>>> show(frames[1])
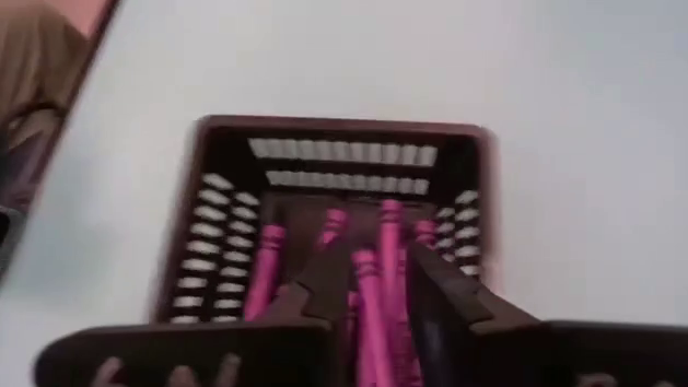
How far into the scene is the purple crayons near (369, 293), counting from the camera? approx. 5.8 inches
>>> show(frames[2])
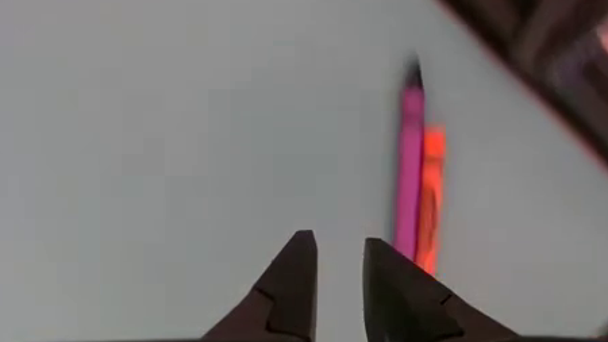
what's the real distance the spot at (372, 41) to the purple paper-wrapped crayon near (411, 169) approx. 2.0 inches
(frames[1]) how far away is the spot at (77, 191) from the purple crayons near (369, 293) approx. 6.7 inches
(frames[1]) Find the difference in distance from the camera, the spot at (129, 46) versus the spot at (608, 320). approx. 3.0 inches
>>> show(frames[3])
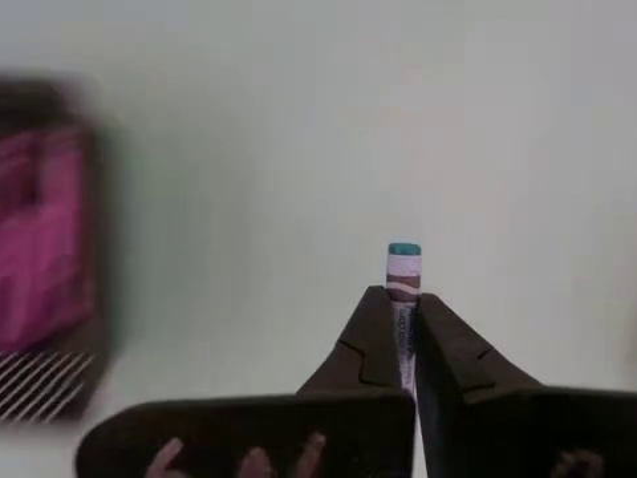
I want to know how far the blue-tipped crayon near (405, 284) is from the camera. approx. 3.9 inches
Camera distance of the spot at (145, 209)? approx. 9.5 inches
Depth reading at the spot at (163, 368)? approx. 10.1 inches
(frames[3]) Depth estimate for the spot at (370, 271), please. approx. 9.6 inches
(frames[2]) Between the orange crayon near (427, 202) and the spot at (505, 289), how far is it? approx. 2.2 inches
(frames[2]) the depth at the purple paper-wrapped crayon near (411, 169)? approx. 6.7 inches
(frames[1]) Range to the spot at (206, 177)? approx. 5.4 inches
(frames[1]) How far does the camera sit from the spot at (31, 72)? approx. 8.3 inches
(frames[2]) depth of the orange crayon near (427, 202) approx. 6.7 inches
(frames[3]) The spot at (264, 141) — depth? approx. 9.2 inches
